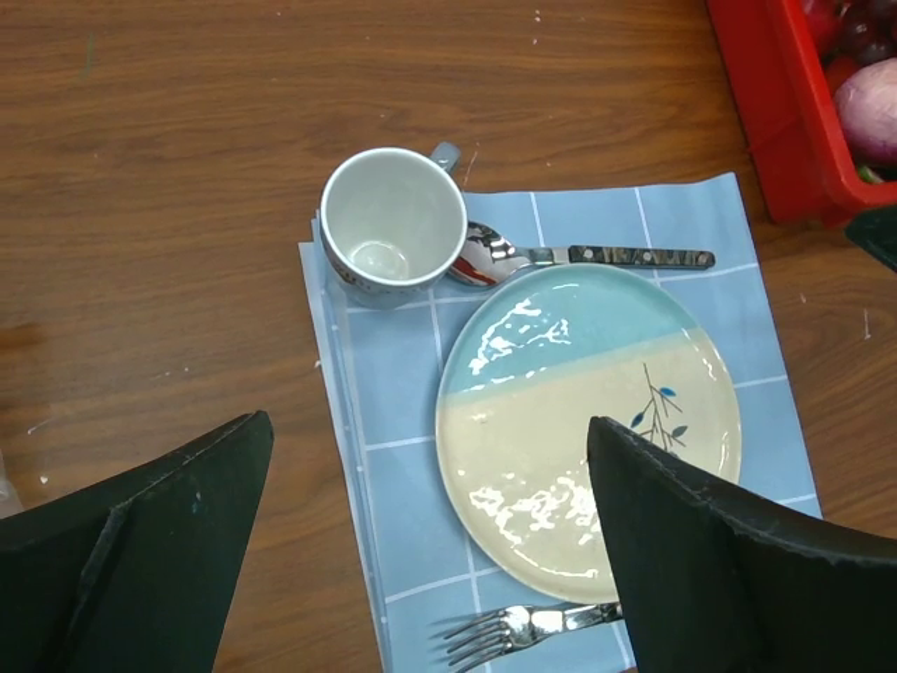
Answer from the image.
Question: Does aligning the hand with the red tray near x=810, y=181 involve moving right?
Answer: yes

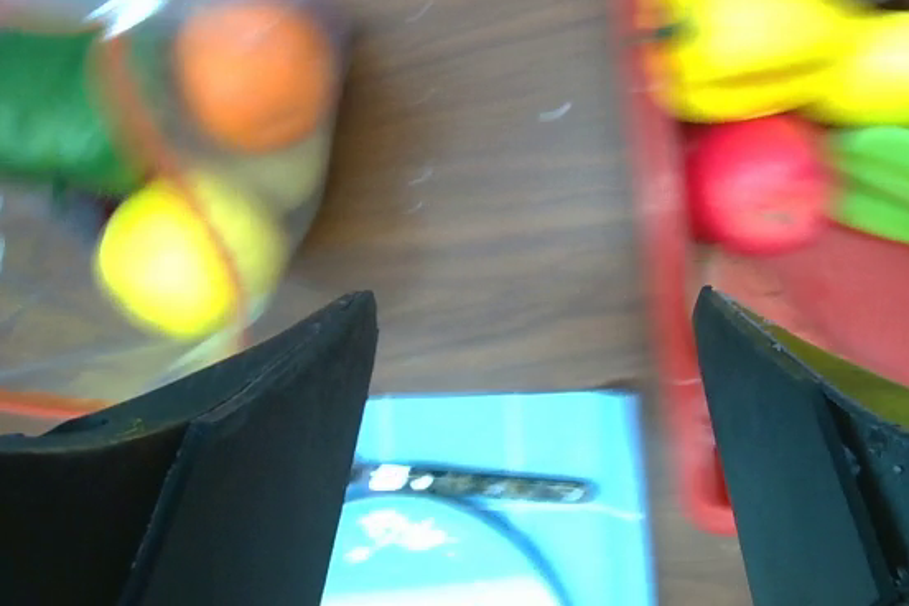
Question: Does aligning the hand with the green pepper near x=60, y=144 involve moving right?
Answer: no

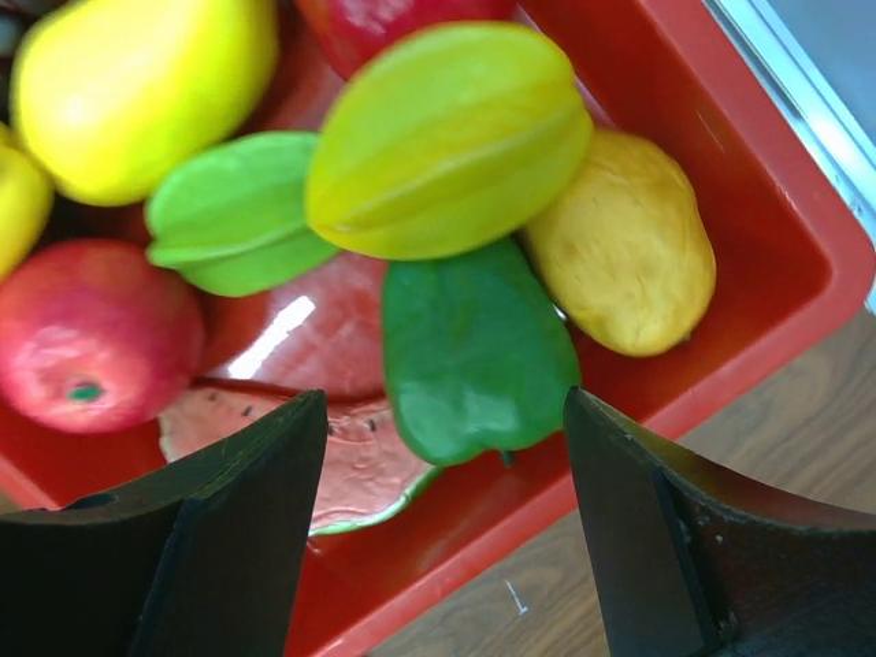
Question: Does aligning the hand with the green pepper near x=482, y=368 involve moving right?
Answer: yes

